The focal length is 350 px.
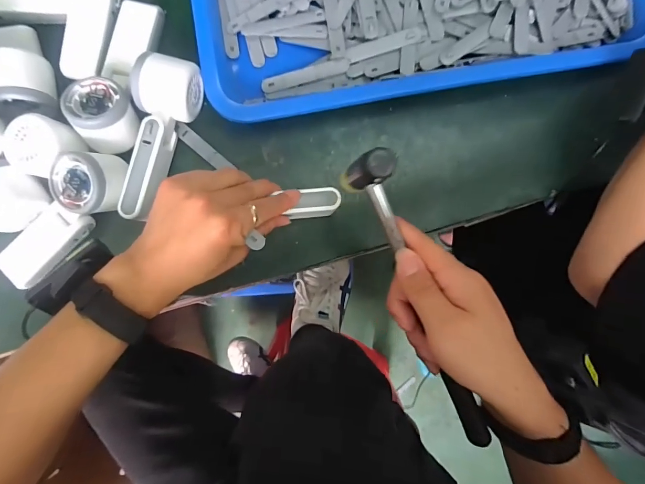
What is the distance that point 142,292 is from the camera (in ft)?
0.90

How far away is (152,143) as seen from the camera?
1.101ft

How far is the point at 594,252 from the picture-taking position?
0.33 meters

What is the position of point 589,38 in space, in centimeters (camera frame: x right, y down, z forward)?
(27.9, -21.3, 38.4)

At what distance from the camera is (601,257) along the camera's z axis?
32.6 cm

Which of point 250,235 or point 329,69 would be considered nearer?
point 250,235

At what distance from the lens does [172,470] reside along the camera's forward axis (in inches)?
19.74

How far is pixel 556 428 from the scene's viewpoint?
256 millimetres

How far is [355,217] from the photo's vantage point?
382 mm

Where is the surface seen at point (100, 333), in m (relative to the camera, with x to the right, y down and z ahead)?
(-0.170, 0.069, 0.260)

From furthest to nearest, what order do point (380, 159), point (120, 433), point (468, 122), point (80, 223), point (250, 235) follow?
point (120, 433), point (468, 122), point (80, 223), point (250, 235), point (380, 159)

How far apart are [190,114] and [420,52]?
247mm

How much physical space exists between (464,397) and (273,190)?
24.1 cm

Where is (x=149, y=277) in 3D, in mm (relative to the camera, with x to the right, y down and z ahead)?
(-138, 29, 274)

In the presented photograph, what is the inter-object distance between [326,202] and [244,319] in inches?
35.06

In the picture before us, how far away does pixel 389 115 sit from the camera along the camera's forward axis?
0.39m

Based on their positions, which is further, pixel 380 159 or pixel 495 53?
pixel 495 53

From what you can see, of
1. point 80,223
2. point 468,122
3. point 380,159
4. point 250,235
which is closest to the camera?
point 380,159

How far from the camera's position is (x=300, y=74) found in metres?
0.38

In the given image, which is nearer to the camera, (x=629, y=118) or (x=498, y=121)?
(x=629, y=118)

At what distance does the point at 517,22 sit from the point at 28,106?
1.703 ft

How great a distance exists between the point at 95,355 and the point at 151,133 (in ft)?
0.68

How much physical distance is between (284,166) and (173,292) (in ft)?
0.58
